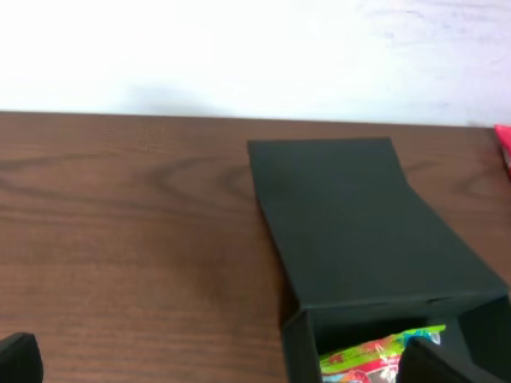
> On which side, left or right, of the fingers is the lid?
Confirmed: right.
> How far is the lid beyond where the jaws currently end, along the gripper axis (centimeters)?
Around 26.5 cm to go.
